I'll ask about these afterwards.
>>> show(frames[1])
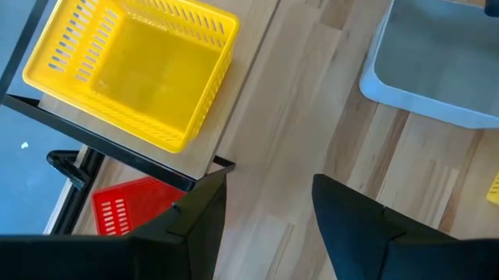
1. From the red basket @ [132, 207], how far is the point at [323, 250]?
About 29.6 cm.
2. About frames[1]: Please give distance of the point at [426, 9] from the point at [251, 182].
It's about 35.4 cm.
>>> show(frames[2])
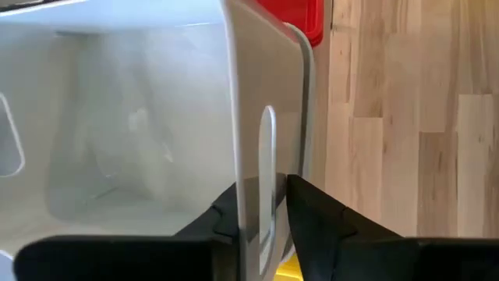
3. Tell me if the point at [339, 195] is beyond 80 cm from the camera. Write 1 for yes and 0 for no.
0
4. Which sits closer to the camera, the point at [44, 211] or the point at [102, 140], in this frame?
The point at [44, 211] is closer.
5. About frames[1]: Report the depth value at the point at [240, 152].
That's 38.9 cm.
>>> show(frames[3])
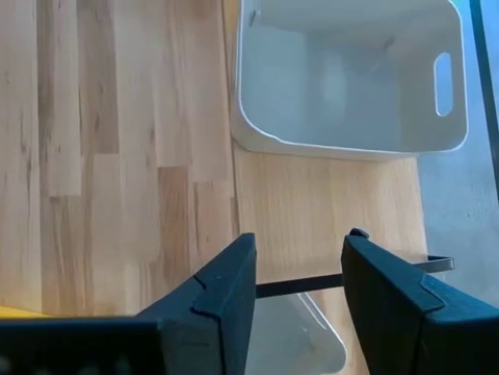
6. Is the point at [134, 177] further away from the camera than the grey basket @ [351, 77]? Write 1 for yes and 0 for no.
1
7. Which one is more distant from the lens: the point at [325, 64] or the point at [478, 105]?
The farther one is the point at [478, 105].
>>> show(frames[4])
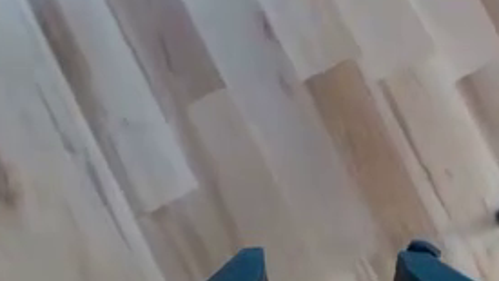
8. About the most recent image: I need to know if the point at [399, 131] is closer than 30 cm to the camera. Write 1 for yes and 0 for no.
0
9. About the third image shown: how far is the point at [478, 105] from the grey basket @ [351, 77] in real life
Around 169.6 cm.
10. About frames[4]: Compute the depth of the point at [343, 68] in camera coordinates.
Somewhere near 38.6 cm.
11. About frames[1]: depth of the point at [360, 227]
Its depth is about 7.0 cm.
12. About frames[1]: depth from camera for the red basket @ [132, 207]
Its depth is about 39.9 cm.
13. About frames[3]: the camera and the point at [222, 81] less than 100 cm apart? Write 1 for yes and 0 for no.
1
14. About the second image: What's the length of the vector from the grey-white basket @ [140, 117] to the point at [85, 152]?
I get 6.4 cm.
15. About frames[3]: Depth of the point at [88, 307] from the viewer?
40.4 cm from the camera.
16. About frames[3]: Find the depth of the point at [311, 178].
It's roughly 32.2 cm from the lens.
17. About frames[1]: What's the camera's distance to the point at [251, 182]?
Depth: 38.2 cm.
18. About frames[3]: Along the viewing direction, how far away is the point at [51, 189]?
40.9 cm or so.
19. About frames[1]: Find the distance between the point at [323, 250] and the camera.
The depth is 36.0 cm.
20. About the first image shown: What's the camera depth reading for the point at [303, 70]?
I'd estimate 39.0 cm.
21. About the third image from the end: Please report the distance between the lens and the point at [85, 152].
Roughly 21.8 cm.
